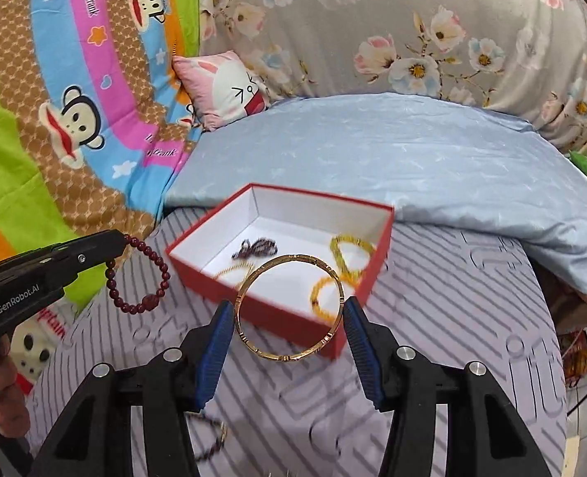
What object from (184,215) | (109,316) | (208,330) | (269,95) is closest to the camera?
(208,330)

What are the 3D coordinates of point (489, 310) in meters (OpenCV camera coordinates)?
(0.227, 0.082, 0.223)

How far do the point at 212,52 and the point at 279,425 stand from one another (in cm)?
125.1

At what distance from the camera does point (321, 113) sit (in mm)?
830

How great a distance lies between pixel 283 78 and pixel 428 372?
119.4 cm

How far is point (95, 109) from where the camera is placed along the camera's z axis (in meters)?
0.43

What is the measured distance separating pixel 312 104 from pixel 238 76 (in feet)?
1.08

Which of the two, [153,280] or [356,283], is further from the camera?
[153,280]

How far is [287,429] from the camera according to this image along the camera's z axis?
0.577 feet

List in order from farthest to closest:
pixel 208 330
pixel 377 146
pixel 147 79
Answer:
1. pixel 147 79
2. pixel 377 146
3. pixel 208 330

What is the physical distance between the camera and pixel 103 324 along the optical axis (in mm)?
280

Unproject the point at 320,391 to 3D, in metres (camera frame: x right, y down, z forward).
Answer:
(0.025, 0.138, 0.201)

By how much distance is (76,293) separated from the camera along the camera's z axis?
0.30 metres

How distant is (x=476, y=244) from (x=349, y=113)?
670mm

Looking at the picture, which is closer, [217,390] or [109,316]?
[217,390]

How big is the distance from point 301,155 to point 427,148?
0.30m

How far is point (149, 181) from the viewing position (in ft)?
1.67

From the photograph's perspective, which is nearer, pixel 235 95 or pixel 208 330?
pixel 208 330

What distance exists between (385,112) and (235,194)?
0.67 metres

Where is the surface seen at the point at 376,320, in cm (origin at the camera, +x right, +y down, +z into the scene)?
(8.8, 8.6, 25.2)

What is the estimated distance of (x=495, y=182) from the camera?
0.38 m

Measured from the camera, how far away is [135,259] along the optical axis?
15.35 inches

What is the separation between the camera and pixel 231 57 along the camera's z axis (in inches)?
35.25
